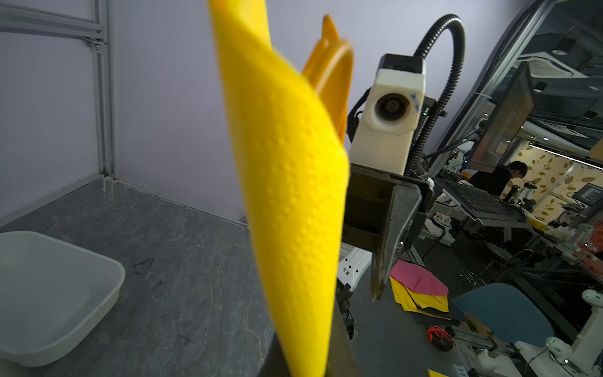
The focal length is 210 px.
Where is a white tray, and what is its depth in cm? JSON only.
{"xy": [59, 281], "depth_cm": 41.9}
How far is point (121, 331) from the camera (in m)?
0.396
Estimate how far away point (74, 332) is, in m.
0.327
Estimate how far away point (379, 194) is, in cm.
17.6
